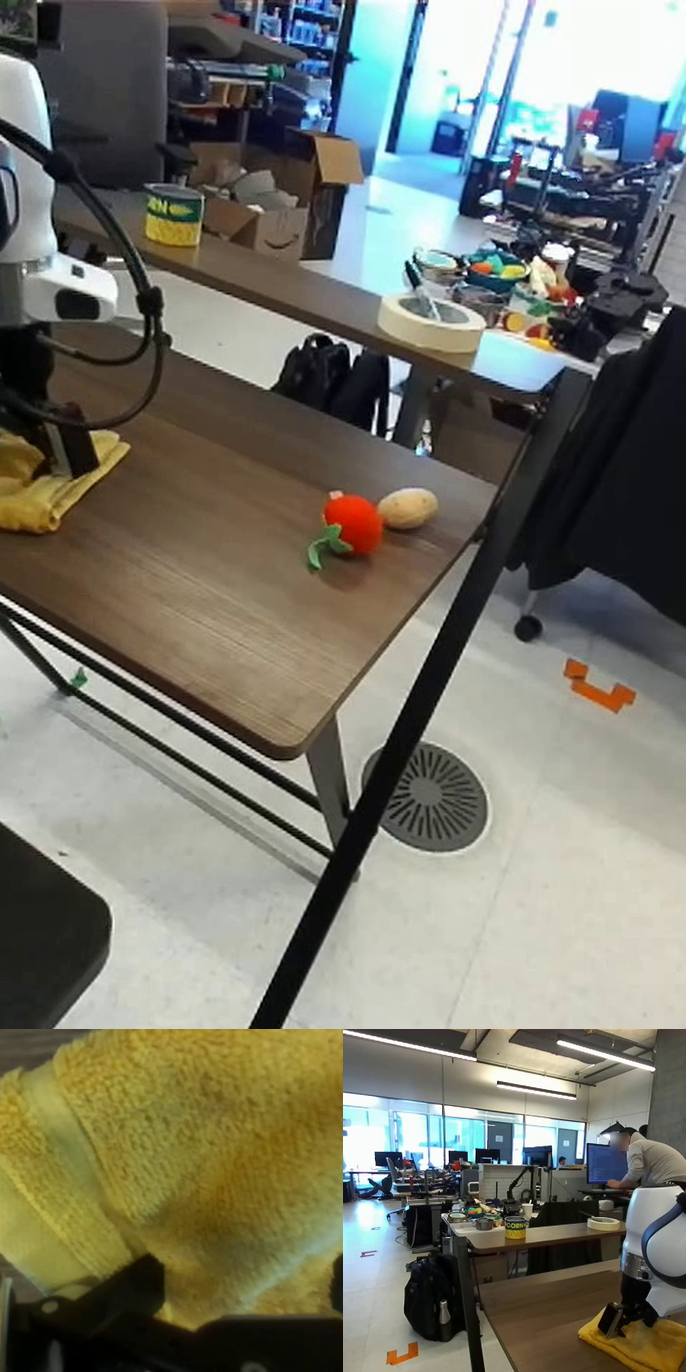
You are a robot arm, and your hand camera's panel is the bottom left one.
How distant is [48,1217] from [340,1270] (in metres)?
0.11

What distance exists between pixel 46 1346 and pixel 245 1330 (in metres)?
0.05

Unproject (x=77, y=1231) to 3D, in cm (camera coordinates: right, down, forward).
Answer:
(-3.5, 1.2, 13.2)

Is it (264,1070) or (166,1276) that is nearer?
(264,1070)

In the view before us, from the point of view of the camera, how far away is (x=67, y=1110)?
0.391 ft

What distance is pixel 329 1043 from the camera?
111 millimetres

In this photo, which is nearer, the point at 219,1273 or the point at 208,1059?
the point at 208,1059

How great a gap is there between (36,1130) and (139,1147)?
35mm

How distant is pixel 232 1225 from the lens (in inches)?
5.10

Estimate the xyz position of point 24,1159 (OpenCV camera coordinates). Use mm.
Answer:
(-51, -14, 122)

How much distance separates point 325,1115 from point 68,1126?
8.7cm

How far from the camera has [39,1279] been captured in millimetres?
136

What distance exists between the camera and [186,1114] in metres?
0.12

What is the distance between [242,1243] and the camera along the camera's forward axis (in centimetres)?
13.1

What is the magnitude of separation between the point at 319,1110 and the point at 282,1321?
0.231 ft

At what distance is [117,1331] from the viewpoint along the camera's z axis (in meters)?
0.08

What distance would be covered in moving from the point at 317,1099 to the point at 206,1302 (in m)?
0.09

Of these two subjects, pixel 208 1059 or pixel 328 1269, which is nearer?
pixel 208 1059

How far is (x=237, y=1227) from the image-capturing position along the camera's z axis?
5.10 inches

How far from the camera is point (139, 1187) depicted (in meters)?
0.13

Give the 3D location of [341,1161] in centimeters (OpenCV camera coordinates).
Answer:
(5.7, -1.3, 11.7)
